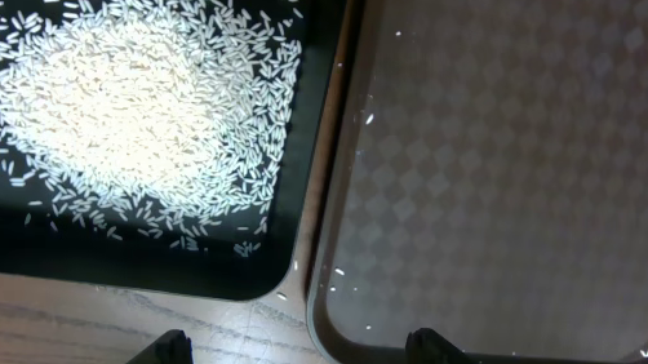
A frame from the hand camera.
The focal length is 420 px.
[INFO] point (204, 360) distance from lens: 24.6 cm
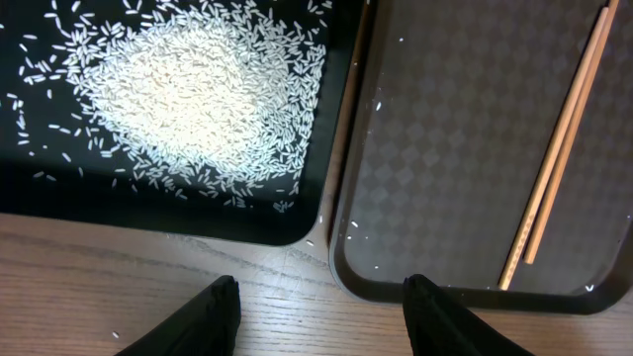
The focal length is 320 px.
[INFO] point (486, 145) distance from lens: 25.5 cm
